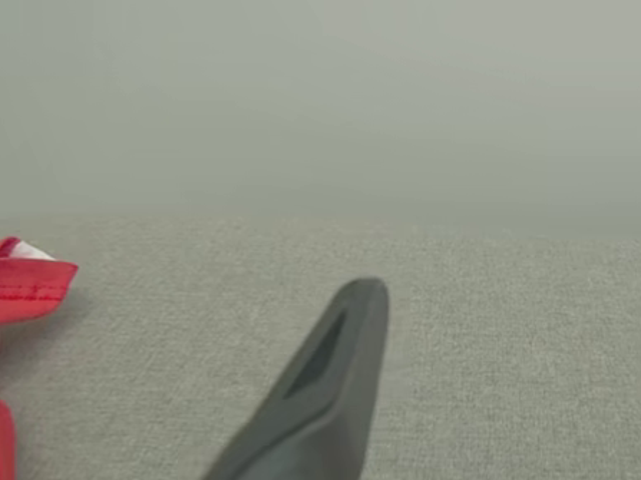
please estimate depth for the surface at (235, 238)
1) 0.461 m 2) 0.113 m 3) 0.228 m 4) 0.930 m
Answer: 1
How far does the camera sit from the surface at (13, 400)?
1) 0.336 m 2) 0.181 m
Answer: 1
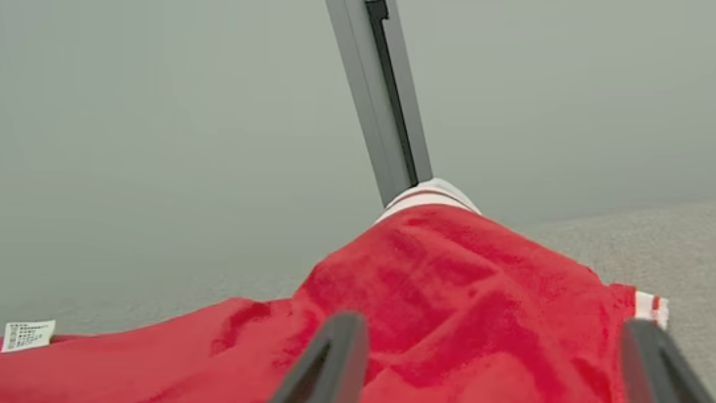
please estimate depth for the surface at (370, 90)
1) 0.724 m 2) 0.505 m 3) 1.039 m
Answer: 1
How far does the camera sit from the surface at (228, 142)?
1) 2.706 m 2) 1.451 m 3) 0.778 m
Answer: 3
